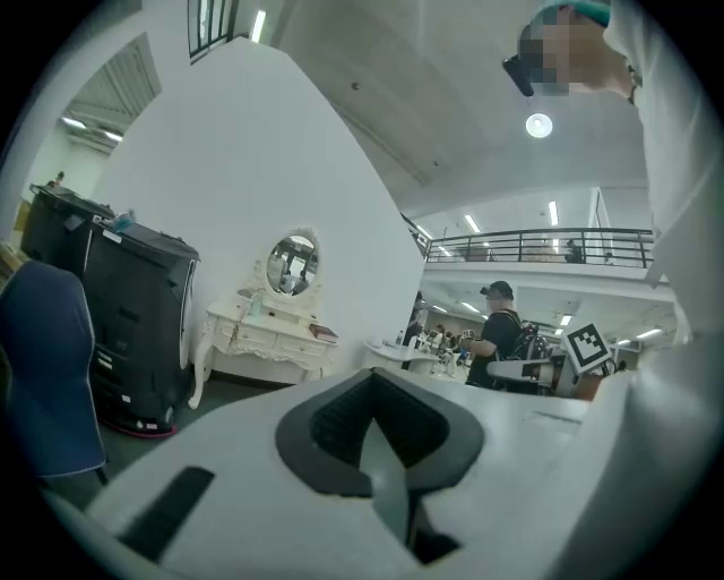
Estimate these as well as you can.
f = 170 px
**Question:** Is the spot at (338, 263) nearer to the camera than the dressing table located at (267, 337), or the other way round?
Options: the spot at (338, 263) | the dressing table located at (267, 337)
**Answer:** the dressing table located at (267, 337)

**Question:** the spot at (217, 225) or the spot at (289, 197) nearer to camera
Options: the spot at (289, 197) | the spot at (217, 225)
**Answer:** the spot at (217, 225)

**Question:** What distance separates the dressing table located at (267, 337) from the spot at (217, 225)?
Options: 0.19m | 1.09m | 0.61m | 0.34m
**Answer:** 1.09m

**Question:** Work out how far the spot at (336, 216) is from the camera's viewpoint.
Options: 3.83m | 1.79m | 2.62m | 1.23m
**Answer:** 1.79m

